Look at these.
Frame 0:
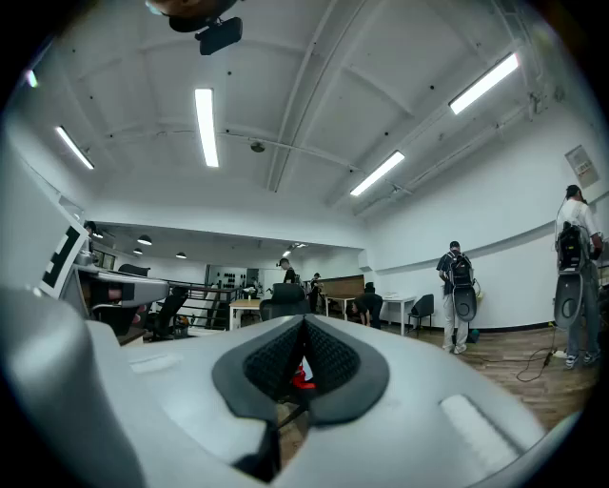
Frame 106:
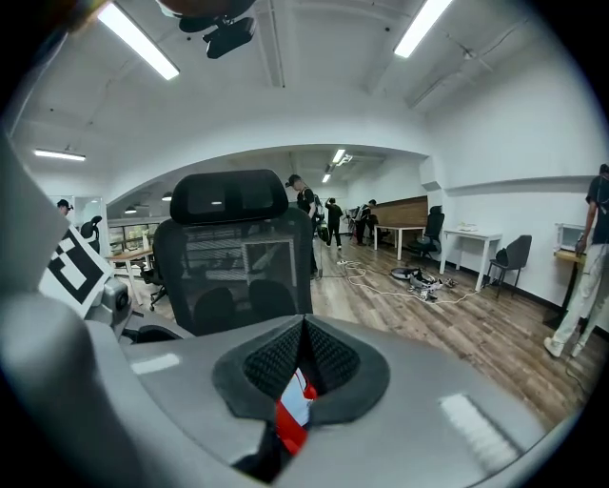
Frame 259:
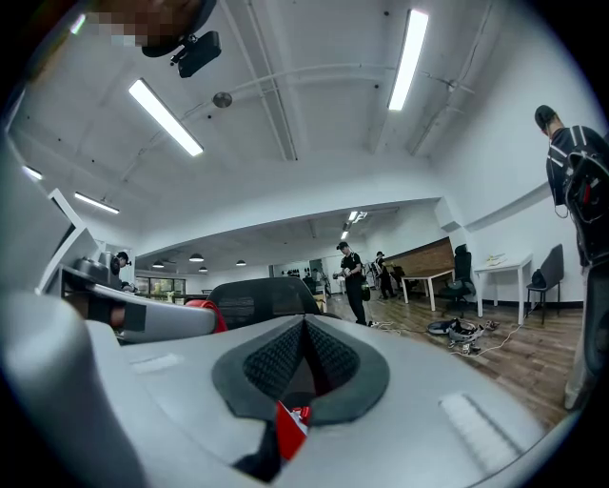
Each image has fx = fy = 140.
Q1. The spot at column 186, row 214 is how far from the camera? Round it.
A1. Around 9 feet.

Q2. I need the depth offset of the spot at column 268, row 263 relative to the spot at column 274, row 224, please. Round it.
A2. Around 9 feet.

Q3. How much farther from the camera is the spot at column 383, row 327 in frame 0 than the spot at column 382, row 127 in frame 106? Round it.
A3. 4 feet.

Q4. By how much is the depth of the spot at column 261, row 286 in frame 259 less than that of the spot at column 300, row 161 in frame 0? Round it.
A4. 7 feet.

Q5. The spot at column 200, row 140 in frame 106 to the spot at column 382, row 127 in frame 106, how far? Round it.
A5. Around 10 feet.

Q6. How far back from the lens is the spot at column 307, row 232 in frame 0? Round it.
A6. Around 12 feet.

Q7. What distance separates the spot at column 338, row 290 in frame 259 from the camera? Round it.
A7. Around 19 feet.

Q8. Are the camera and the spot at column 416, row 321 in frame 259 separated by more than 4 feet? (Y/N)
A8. Y.

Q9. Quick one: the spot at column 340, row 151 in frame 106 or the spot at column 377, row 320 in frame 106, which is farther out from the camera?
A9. The spot at column 340, row 151 in frame 106.

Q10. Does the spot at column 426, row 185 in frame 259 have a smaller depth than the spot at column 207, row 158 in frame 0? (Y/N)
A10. N.

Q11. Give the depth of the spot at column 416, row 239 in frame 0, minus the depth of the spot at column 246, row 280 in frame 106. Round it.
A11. 8 feet.

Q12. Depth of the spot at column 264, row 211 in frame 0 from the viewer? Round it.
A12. Around 11 feet.

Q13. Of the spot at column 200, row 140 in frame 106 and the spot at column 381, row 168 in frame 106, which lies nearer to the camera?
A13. The spot at column 200, row 140 in frame 106.

